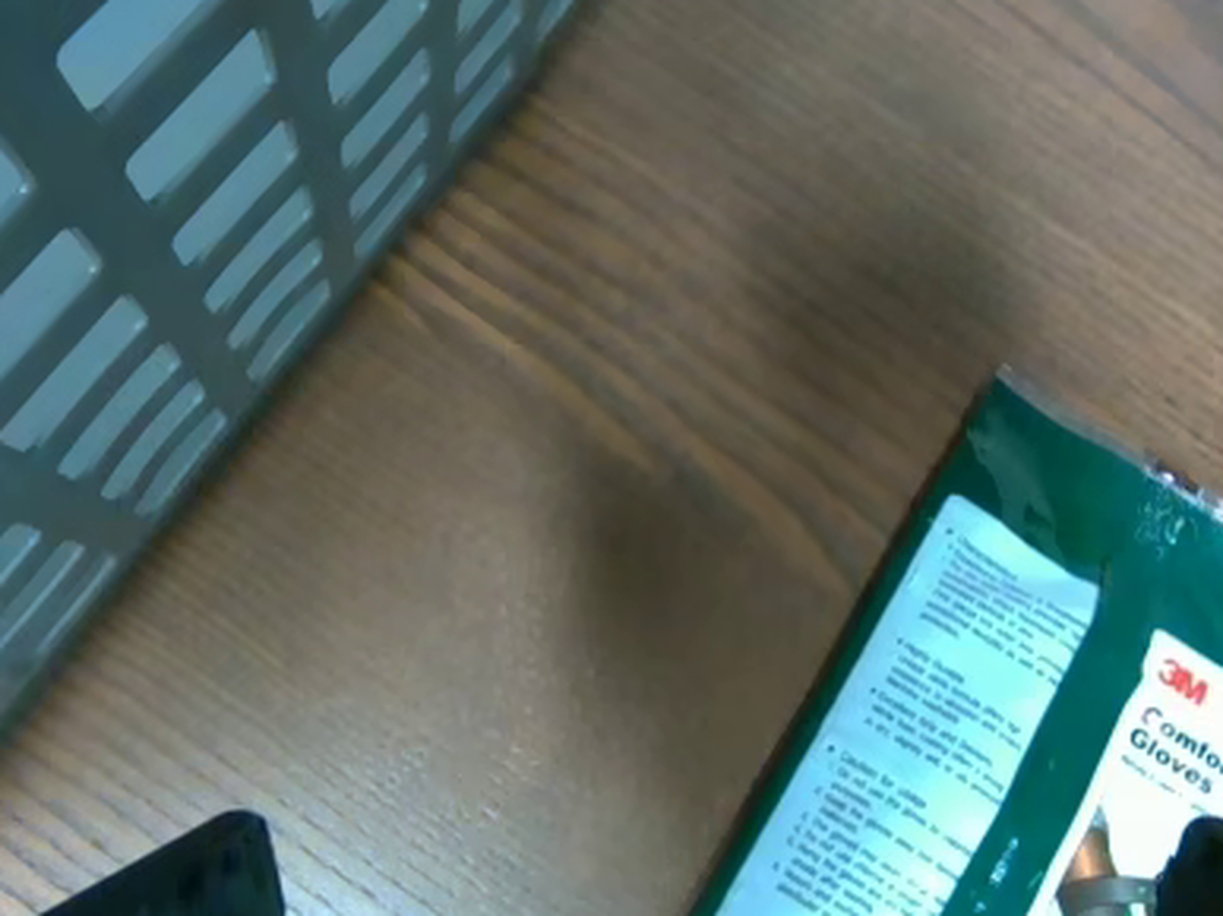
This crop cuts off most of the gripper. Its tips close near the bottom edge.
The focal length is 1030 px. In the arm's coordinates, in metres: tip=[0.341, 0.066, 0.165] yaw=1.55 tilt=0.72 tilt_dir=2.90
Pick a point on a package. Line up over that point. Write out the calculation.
Package: at (1098, 671)
Where the gripper would land: (577, 807)
Gap right in the image ~ 0.139 m
Gap up in the image ~ 0.037 m
Image right, in the arm's axes = (cos(yaw), sin(yaw)) = (cos(1.55), sin(1.55)) = (0.021, 1.000)
Image up, in the arm's axes = (-sin(yaw), cos(yaw)) = (-1.000, 0.021)
Move = gap right * image right + gap up * image up = 0.139 * (0.021, 1.000) + 0.037 * (-1.000, 0.021) = (-0.034, 0.140) m
New position = tip + move = (0.341, 0.066) + (-0.034, 0.140) = (0.307, 0.206) m
Distance to move = sqrt((-0.034)**2 + 0.140**2) = 0.144 m
Lined up already (within 0.02 m)? 0.144 >= 0.02, so no
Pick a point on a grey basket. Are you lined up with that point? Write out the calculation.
Grey basket: at (80, 150)
Where the gripper would land: (577, 807)
Gap right in the image ~ -0.072 m
Gap up in the image ~ 0.079 m
Image right, in the arm's axes = (cos(yaw), sin(yaw)) = (cos(1.55), sin(1.55)) = (0.021, 1.000)
Image up, in the arm's axes = (-sin(yaw), cos(yaw)) = (-1.000, 0.021)
Move = gap right * image right + gap up * image up = -0.072 * (0.021, 1.000) + 0.079 * (-1.000, 0.021) = (-0.081, -0.070) m
New position = tip + move = (0.341, 0.066) + (-0.081, -0.070) = (0.260, -0.004) m
Distance to move = sqrt((-0.081)**2 + (-0.070)**2) = 0.107 m
Lined up (within 0.02 m)? 0.107 >= 0.02, so no
